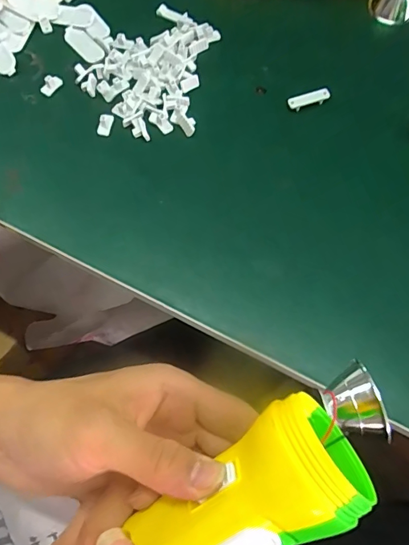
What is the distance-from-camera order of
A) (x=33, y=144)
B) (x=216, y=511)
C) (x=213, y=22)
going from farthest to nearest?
(x=213, y=22), (x=33, y=144), (x=216, y=511)

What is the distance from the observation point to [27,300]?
0.70 metres

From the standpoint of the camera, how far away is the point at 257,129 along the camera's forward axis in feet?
1.23

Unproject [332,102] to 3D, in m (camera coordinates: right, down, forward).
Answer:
(0.113, -0.149, 0.379)

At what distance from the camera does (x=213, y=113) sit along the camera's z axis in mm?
377

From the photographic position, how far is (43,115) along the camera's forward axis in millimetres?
379

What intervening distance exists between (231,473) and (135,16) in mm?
432

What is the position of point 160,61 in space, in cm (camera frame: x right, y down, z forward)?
(-4.0, -19.0, 38.8)

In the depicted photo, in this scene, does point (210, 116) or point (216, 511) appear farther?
point (210, 116)

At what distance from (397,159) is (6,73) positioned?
1.153 ft

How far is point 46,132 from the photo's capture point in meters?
0.37

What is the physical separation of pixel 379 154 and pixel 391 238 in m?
0.07

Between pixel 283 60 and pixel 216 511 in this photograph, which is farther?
pixel 283 60

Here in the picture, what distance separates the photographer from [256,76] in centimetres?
39.4

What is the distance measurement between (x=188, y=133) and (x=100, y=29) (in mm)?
150

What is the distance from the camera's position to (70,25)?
411 mm

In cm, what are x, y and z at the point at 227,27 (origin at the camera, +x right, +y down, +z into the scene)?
(2.2, -23.6, 41.6)

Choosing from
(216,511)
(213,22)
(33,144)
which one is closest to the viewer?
(216,511)

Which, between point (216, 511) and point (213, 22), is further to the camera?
point (213, 22)

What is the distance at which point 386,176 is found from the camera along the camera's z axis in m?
0.35

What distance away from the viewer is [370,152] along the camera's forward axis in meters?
0.36

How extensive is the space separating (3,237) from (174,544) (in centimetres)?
50.2

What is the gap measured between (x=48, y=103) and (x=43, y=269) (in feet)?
1.10
